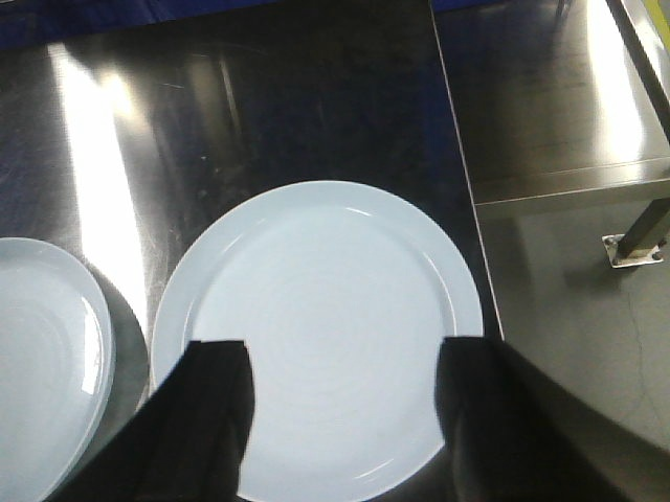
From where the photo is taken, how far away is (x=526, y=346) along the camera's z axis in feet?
3.522

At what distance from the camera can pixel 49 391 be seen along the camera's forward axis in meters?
0.314

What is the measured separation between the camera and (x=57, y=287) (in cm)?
34.9

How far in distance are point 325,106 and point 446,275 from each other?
0.165 m

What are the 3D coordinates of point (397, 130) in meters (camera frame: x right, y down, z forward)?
(0.044, -0.072, 0.368)

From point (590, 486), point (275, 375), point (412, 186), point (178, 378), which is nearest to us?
point (590, 486)

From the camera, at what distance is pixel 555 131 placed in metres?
0.850

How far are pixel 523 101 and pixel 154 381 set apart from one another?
2.592 ft

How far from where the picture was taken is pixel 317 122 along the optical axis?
38.3 centimetres

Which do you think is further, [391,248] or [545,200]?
[545,200]

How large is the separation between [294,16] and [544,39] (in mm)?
684

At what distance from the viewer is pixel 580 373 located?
1029 millimetres

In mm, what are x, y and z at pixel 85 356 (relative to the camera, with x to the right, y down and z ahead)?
(-153, 77, 322)

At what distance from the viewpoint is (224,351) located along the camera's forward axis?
102 millimetres

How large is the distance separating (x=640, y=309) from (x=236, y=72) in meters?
0.993

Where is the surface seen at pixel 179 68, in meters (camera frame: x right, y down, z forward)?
(-0.128, -0.135, 0.432)

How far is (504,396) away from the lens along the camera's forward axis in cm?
8.8

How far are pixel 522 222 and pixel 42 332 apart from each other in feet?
3.516

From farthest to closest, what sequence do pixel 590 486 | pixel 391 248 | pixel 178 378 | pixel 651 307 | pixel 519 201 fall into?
pixel 651 307 > pixel 519 201 > pixel 391 248 > pixel 178 378 > pixel 590 486

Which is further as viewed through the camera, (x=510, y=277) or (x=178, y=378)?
(x=510, y=277)

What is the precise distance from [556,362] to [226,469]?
1.091m

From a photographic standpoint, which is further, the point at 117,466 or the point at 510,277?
the point at 510,277

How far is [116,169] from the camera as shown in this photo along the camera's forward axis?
1.282 feet
